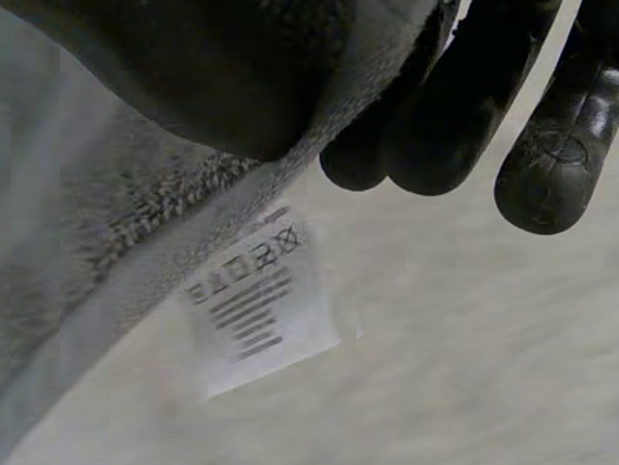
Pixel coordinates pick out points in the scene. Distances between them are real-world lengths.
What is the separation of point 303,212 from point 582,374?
12.04 inches

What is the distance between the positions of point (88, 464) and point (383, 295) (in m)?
0.320

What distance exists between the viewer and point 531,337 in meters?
0.561

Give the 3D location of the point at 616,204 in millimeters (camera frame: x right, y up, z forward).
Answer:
(293, 27, 560)

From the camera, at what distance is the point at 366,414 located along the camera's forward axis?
1.865 feet

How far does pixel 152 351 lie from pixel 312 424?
6.55 inches

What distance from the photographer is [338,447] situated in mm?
569

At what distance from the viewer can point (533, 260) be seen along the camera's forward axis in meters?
0.564

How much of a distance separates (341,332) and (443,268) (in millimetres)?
114

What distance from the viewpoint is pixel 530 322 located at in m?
0.562

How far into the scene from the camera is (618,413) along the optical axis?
1.810 ft

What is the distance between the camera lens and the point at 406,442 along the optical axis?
0.565 meters

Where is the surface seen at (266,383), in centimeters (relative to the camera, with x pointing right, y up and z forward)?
(-4.0, -14.3, 57.6)

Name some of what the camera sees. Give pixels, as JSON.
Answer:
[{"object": "white care label", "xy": [260, 305]}]

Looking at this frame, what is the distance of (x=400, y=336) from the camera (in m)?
0.570
